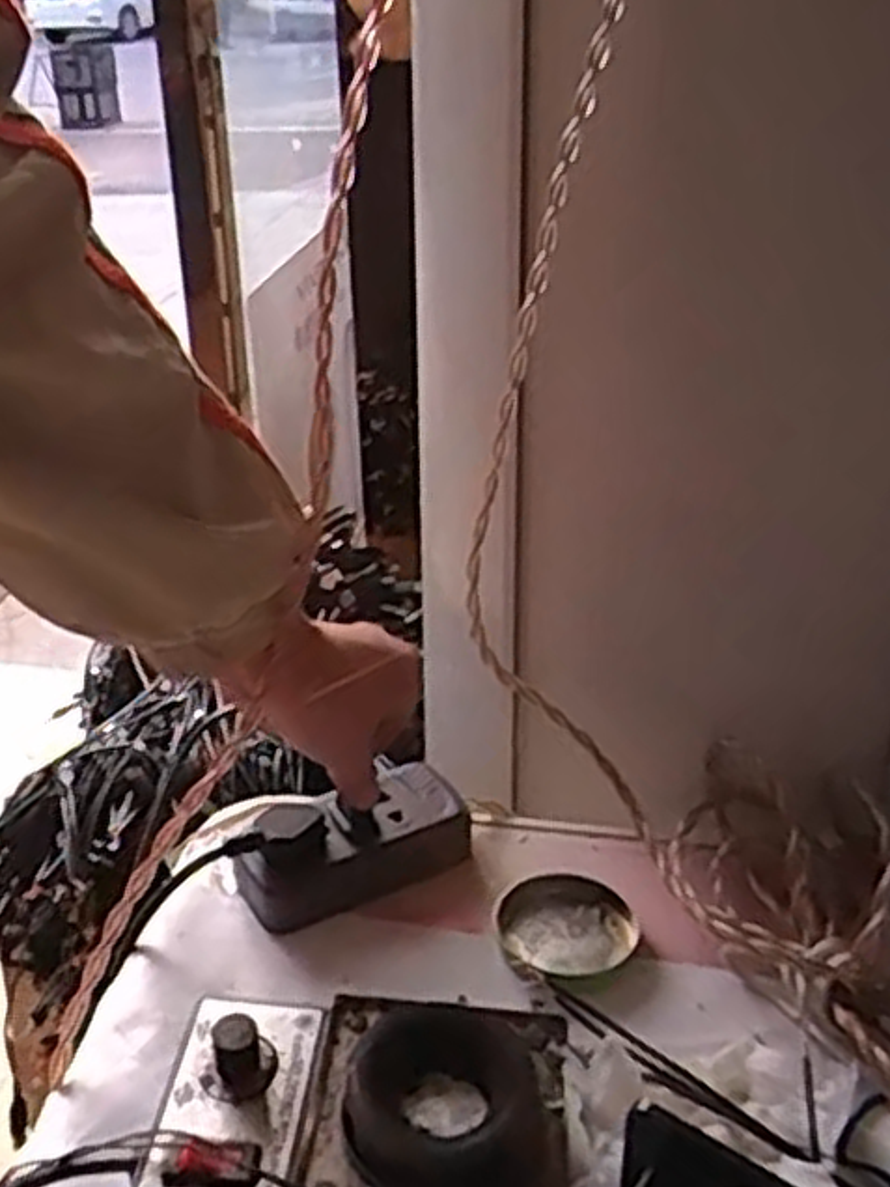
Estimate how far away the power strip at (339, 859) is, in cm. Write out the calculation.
Endpoints: (237, 891), (466, 805)
Physical size ≈ 12.5 cm
Size in pixels = √((466 - 237)² + (891 - 805)²) = 245 px
Focal length ≈ 1170 px
Depth = focal length · physical size / size in pixels = 1170 · 12.5 / 245 = 59.7 cm
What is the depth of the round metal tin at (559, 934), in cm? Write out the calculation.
Endpoints: (495, 927), (640, 928)
Physical size ≈ 7.0 cm
Size in pixels = √((640 - 495)² + (928 - 927)²) = 145 px
Depth = focal length · physical size / size in pixels = 1170 · 7.0 / 145 = 56.5 cm
